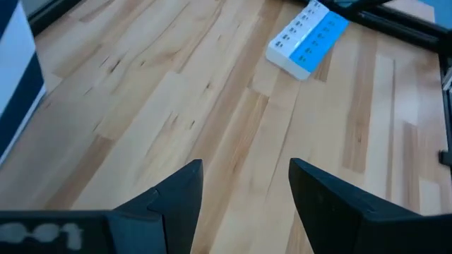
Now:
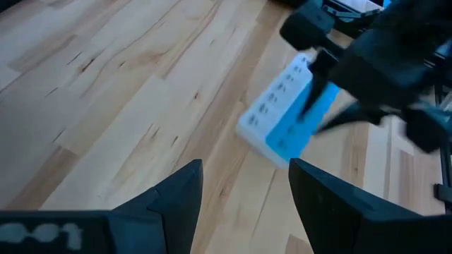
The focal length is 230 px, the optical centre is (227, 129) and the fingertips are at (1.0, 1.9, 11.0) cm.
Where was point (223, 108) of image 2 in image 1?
[233, 94]
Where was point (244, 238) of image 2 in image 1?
[258, 204]
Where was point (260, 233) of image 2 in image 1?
[271, 198]
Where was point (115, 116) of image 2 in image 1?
[140, 107]
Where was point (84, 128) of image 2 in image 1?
[116, 119]
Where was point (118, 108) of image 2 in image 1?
[142, 100]
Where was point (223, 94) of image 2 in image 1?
[232, 82]
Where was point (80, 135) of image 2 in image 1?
[114, 124]
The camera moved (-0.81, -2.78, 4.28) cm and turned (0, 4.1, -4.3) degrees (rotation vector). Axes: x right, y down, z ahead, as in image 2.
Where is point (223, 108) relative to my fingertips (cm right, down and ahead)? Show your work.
Same point in image 1: (233, 94)
Lens distortion: small
Without the rotation = (233, 94) rotated by (0, -4.1, 4.3) degrees = (219, 94)
Shift in y = 94 − 108 = -14 px
Pixels from centre = 94 − 129 = -35 px
Depth = (focal length × move down − pixels from centre × move ahead) ÷ shift = (230 × (-2.78) − (-35) × 4.28) ÷ (-14) = (-639.4 − (-149.8)) ÷ (-14) = -489.6 ÷ (-14) = 35.0 cm
Right of the camera = (x − centre x) × depth ÷ focal length = (223 − 227) × 35.0 ÷ 230 = -0.6 cm
Down from the camera = (y − centre y) × depth ÷ focal length = (108 − 129) × 35.0 ÷ 230 = -3.2 cm
From the fingertips = (right, down, depth) − fingertips = (-0.6, -3.2, 35.0) − (1.0, 1.9, 11.0) = (-1.6, -5.1, 24.0) cm
Between the fingers? no
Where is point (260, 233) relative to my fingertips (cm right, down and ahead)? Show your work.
Same point in image 1: (271, 198)
Lens distortion: small
Without the rotation = (271, 198) rotated by (0, -4.1, 4.3) degrees = (249, 200)
Shift in y = 200 − 233 = -33 px
Pixels from centre = 200 − 129 = 71 px
Depth = (focal length × move down − pixels from centre × move ahead) ÷ shift = (230 × (-2.78) − 71 × 4.28) ÷ (-33) = (-639.4 − 303.88) ÷ (-33) = -943.28 ÷ (-33) = 28.6 cm
Right of the camera = (x − centre x) × depth ÷ focal length = (260 − 227) × 28.6 ÷ 230 = 4.1 cm
Down from the camera = (y − centre y) × depth ÷ focal length = (233 − 129) × 28.6 ÷ 230 = 12.9 cm
From the fingertips = (right, down, depth) − fingertips = (4.1, 12.9, 28.6) − (1.0, 1.9, 11.0) = (3.1, 11.0, 17.6) cm
Between the fingers? no
